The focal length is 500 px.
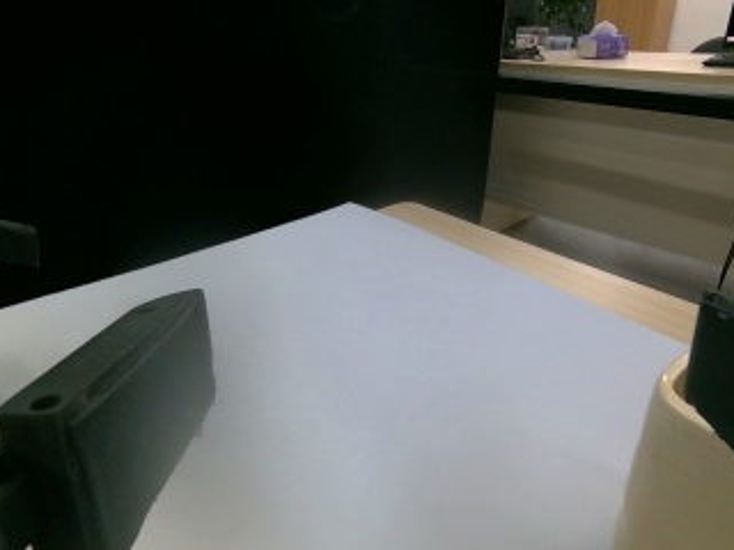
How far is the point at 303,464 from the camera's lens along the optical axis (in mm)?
296

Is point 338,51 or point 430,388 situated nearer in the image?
point 430,388

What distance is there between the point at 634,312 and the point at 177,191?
2.370 feet

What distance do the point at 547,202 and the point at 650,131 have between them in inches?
15.73

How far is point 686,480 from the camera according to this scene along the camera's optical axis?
0.549 feet

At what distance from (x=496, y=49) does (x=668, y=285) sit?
0.919m

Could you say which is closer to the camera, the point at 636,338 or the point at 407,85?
the point at 636,338

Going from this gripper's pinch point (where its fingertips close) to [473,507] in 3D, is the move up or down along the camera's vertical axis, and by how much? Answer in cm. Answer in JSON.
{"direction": "down", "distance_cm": 11.6}

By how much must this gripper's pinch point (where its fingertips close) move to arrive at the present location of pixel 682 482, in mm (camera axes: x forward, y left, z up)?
(58, -96, -66)

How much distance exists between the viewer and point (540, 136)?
5.163ft

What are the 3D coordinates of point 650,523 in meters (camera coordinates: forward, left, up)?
(0.188, -0.113, -0.099)

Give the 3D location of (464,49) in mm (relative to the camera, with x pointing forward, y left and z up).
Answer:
(1168, -234, 539)

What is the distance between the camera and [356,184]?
110.2 cm

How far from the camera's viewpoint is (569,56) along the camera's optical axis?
1620 millimetres

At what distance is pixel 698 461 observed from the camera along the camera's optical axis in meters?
0.161

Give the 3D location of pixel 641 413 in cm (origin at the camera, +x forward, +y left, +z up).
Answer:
(30.7, -17.6, -8.9)

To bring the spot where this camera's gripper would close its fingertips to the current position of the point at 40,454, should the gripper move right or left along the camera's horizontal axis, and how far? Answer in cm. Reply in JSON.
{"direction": "left", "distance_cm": 5.2}

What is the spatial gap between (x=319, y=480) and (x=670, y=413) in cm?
19.1

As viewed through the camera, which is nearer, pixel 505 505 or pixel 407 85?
pixel 505 505

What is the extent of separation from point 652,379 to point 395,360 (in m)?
0.182

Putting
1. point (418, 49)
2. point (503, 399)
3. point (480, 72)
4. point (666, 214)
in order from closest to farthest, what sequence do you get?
point (503, 399), point (418, 49), point (480, 72), point (666, 214)

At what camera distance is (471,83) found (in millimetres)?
1223

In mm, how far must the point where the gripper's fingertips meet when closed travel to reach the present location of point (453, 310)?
324

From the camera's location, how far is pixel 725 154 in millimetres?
1187

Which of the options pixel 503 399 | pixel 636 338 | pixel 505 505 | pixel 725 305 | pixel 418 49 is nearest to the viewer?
pixel 725 305

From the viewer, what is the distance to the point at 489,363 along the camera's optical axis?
36.4 centimetres

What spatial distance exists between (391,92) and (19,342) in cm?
86.1
